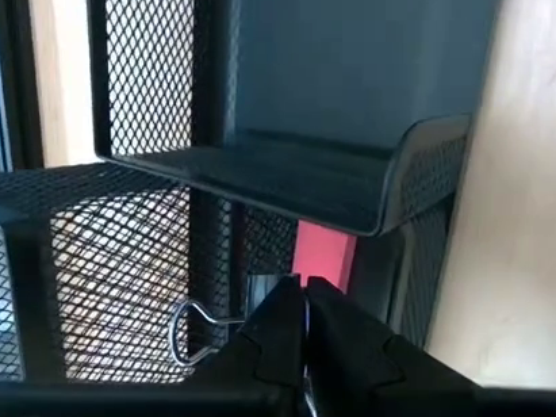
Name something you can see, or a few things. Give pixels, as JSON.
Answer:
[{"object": "binder clip", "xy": [215, 332]}]

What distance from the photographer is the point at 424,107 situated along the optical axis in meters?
0.13

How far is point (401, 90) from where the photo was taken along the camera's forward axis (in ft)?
0.44

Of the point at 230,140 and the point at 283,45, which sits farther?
the point at 230,140

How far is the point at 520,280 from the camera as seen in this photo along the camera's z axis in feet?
0.41

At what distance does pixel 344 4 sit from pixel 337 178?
54 mm

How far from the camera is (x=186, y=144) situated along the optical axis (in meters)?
0.18

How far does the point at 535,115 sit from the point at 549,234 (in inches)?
1.24

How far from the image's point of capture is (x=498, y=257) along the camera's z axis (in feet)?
0.42

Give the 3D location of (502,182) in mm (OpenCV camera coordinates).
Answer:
(62, -7, 123)

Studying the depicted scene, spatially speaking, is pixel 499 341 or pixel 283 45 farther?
pixel 283 45

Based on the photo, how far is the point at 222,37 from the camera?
0.17 m

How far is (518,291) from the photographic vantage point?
12.6 centimetres

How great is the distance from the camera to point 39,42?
0.821 feet

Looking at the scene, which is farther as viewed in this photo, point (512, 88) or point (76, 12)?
point (76, 12)

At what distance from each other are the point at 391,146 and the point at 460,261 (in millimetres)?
41

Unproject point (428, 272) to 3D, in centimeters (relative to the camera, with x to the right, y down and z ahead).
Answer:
(4.4, 1.9, 12.9)
